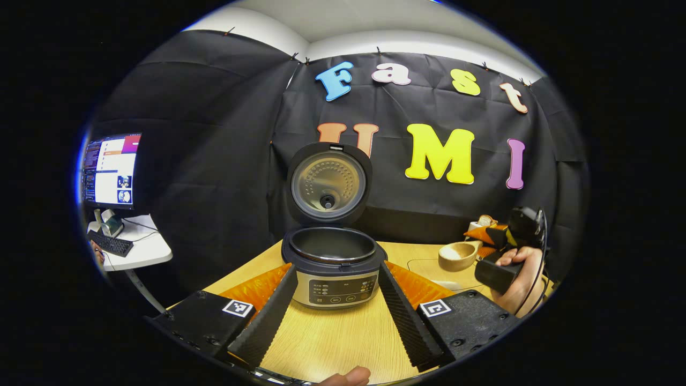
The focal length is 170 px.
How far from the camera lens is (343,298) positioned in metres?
0.255

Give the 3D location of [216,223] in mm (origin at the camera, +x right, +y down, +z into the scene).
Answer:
(-635, 167, 676)

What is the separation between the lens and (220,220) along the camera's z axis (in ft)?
2.270

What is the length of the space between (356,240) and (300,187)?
0.204 m

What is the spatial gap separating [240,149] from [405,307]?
93.3 cm

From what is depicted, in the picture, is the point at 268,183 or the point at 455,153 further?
the point at 268,183

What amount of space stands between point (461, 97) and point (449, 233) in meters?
0.788

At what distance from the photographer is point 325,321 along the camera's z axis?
247mm

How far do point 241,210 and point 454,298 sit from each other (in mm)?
925

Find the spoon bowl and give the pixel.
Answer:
(456, 257)

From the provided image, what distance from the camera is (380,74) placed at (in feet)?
2.339

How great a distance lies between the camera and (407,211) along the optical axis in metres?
0.716

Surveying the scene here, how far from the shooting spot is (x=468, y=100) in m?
0.554

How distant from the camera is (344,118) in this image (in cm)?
80.0

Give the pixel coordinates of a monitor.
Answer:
(109, 171)

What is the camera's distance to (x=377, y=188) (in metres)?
0.748

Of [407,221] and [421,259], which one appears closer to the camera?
[421,259]

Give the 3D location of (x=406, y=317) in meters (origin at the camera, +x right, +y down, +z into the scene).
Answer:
(0.036, 0.078, 0.067)

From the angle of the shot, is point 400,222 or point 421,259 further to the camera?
point 400,222

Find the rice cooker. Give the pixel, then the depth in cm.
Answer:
(333, 268), 25.5 cm
